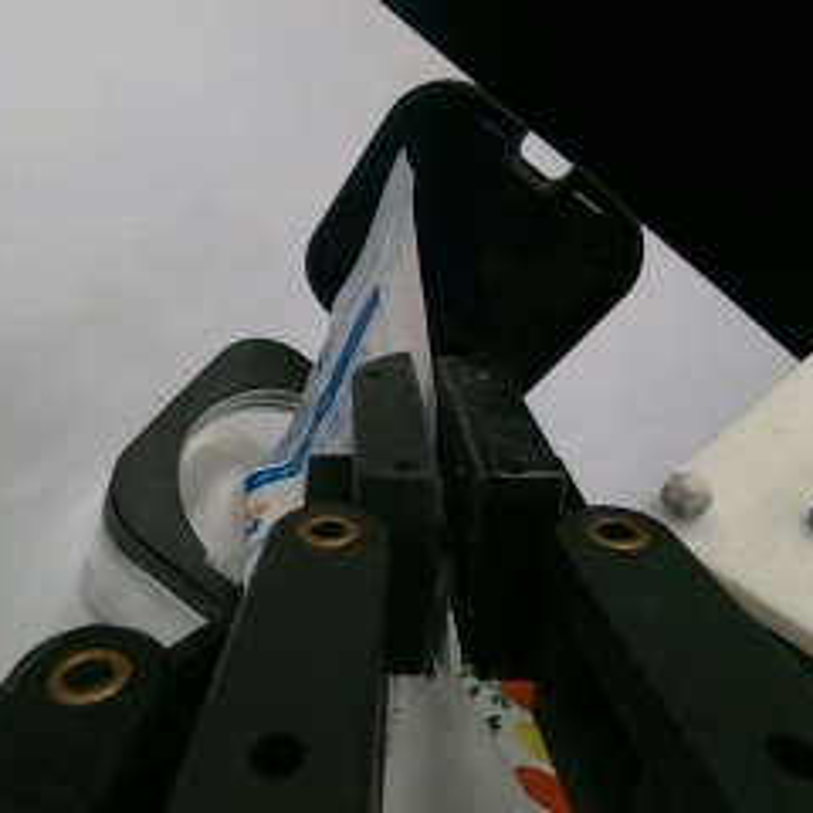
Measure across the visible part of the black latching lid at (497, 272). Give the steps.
Real size: about 7.2 cm
Edge pixels: (358, 162), (581, 338)
Size in the image = sqrt((581 - 358)^2 + (338 - 162)^2) = 284 px
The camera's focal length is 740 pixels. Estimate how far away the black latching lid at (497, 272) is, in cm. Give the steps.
Distance = focal length * real size / size in the image = 740 * 7.2 / 284 = 18.8 cm
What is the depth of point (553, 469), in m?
0.08
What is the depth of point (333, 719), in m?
0.05
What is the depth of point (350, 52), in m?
0.45
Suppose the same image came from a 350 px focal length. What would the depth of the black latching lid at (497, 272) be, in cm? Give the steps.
Distance = focal length * real size / size in the image = 350 * 7.2 / 284 = 8.9 cm
